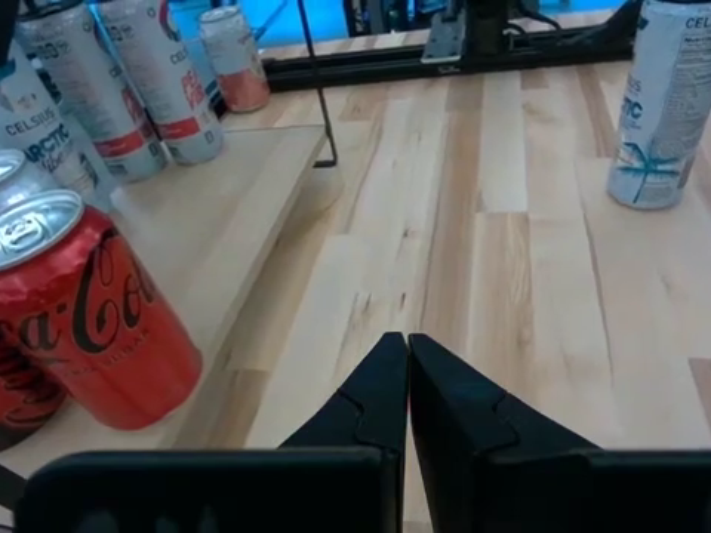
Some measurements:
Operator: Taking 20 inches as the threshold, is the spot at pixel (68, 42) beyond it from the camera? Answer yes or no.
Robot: No.
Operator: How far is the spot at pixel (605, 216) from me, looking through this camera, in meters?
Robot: About 0.394 meters from the camera.
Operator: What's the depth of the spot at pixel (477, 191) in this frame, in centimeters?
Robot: About 45.1 centimeters.
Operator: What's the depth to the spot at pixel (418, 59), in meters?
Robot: 0.663 meters, roughly.
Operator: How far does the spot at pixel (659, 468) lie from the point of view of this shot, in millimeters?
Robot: Roughly 34 millimeters.
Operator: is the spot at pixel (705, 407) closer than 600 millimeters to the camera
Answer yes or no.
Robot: Yes.
